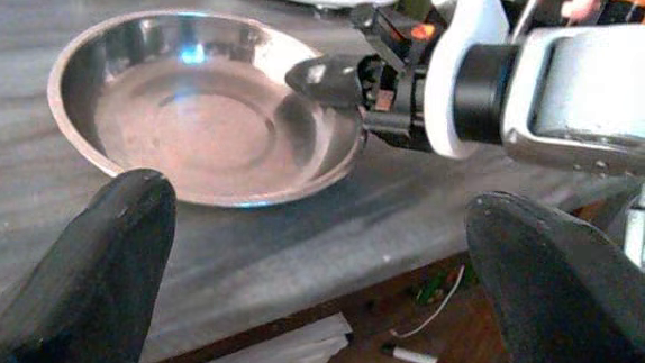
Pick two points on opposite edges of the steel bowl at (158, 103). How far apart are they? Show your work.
Real span ~ 16.5 cm
Edge pixels: (49, 90), (361, 127)
Span in pixels = sqrt((361 - 49)**2 + (127 - 90)**2) = 314 px
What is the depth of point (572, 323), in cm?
6.7
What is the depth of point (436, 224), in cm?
22.6
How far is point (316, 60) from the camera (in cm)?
29.1
